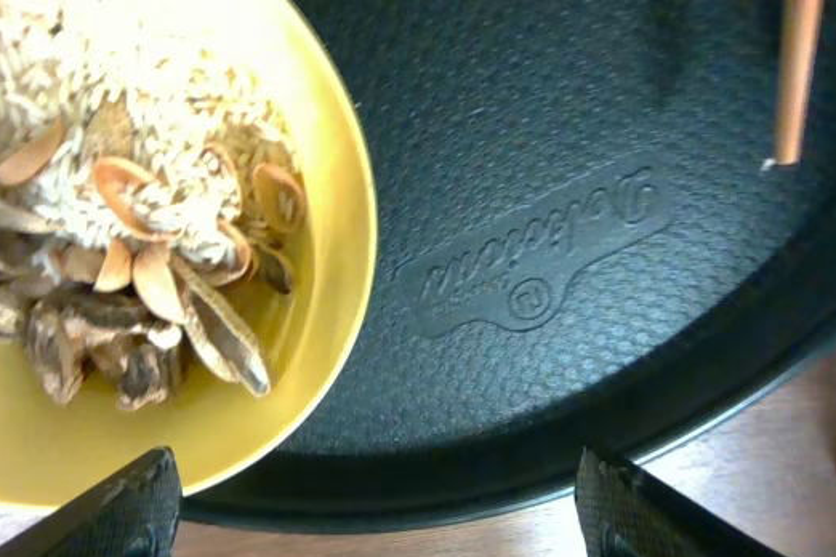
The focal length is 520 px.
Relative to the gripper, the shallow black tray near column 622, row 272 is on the right.
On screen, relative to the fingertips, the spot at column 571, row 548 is lower.
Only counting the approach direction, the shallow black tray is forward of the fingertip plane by 7.8 centimeters.
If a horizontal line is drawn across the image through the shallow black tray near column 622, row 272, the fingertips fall below it.
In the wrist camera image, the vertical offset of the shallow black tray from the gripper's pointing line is 0.5 centimeters up.
